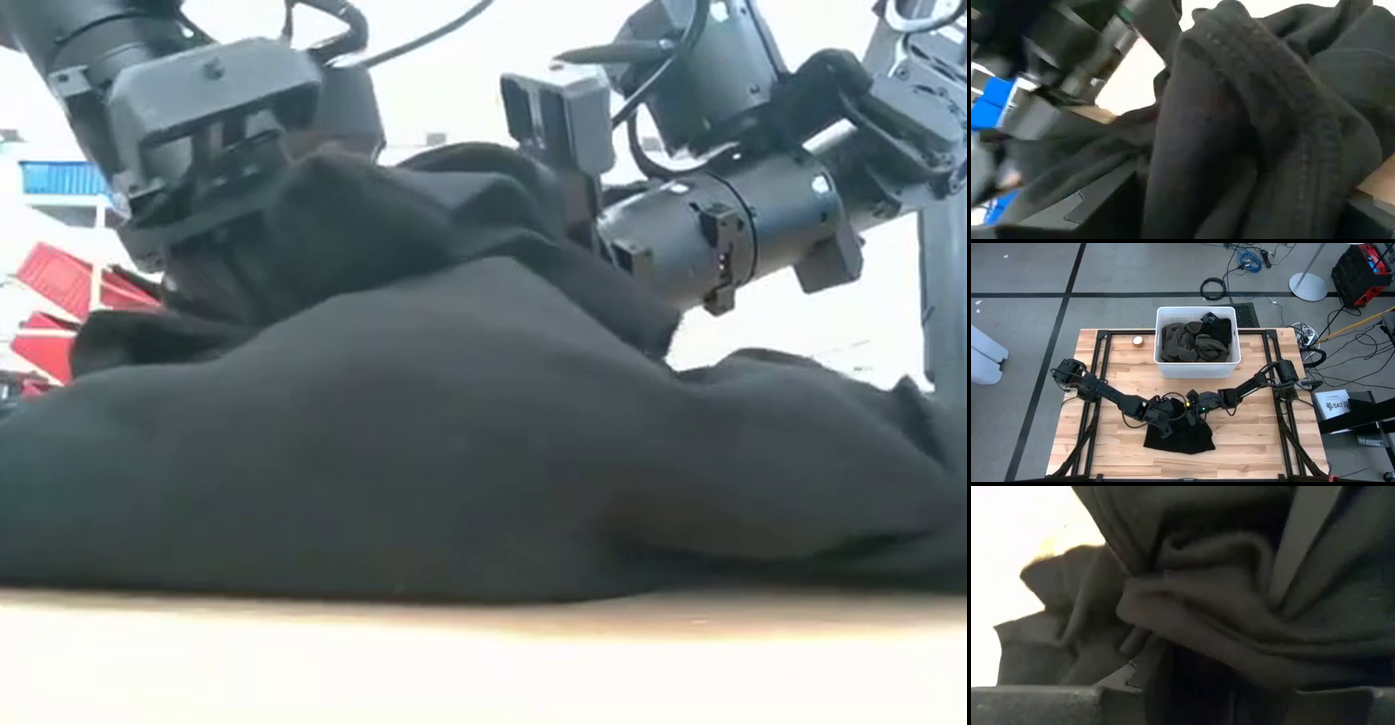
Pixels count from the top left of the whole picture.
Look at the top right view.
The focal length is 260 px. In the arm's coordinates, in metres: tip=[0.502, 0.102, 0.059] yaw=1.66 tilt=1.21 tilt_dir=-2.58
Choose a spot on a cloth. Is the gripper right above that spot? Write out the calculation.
Cloth: at (1271, 142)
Spot straight below the gripper: (1296, 203)
Error right in the image ≈ 0.035 m (as if seen from straight overhead; perspective puts the point's pixel left of the landing spot)
Error up in the image ≈ -0.009 m (as if seen from straight overhead; perspective puts the point's pixel above the landing spot)
Image right, in the arm's axes = (cos(yaw), sin(yaw)) = (cos(1.66), sin(1.66)) = (-0.089, 0.996)
Image up, in the arm's axes = (-sin(yaw), cos(yaw)) = (-0.996, -0.089)
Move = error right × image right + error up × image up = 0.035 × (-0.089, 0.996) + (-0.009) × (-0.996, -0.089) = (0.006, 0.036) m
Goal = tip + move = (0.502, 0.102) + (0.006, 0.036) = (0.508, 0.138) m
Distance to move = √(0.006² + 0.036²) = 0.036 m
Lined up (within 0.02 m)? 0.036 ≥ 0.02, so no
